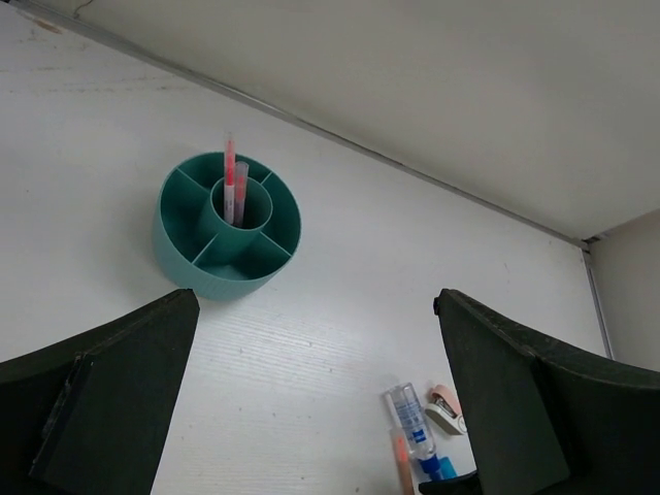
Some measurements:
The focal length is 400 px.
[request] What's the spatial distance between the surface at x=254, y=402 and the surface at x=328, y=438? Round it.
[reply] 10 centimeters
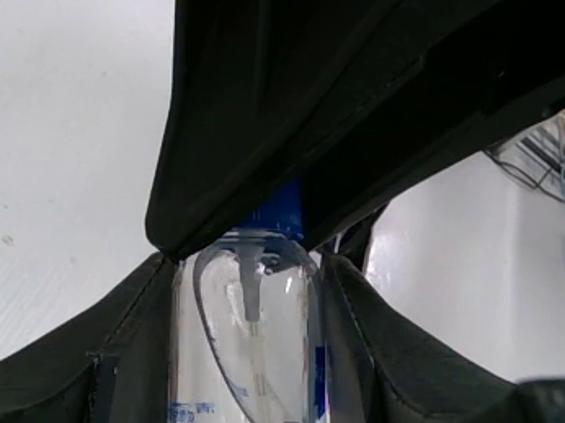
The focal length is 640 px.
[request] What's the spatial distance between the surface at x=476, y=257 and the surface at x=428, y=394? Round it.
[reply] 73 centimeters
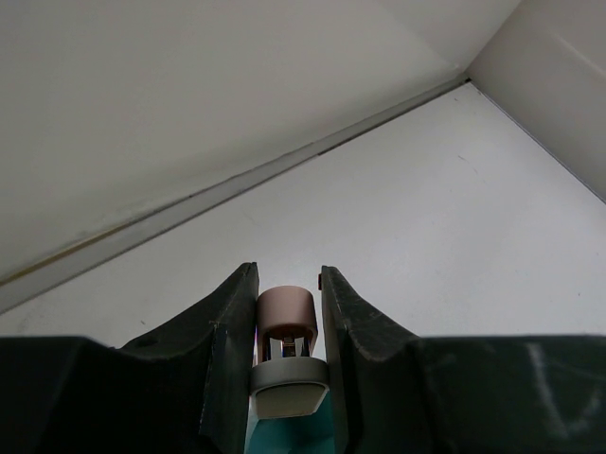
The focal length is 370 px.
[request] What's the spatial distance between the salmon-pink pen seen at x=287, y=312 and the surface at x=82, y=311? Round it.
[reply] 24 centimeters
